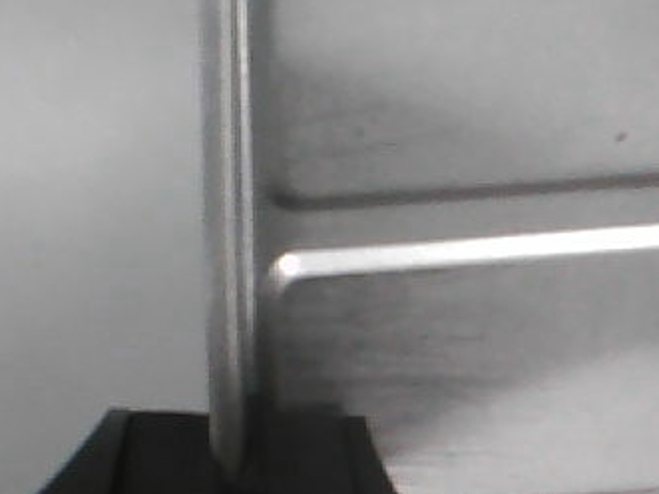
Need depth of the spot at 387,443 from the camera. (Unit: cm) No need to be exact. Number only. Answer: 13
Need depth of the spot at 291,459 from the camera. (Unit: cm) No need to be exact. Number only. Answer: 10
Need depth of the spot at 612,162 from the camera. (Unit: cm) No need to be exact. Number only. Answer: 13
Need depth of the spot at 542,216 from the camera. (Unit: cm) No need to be exact. Number only. Answer: 13
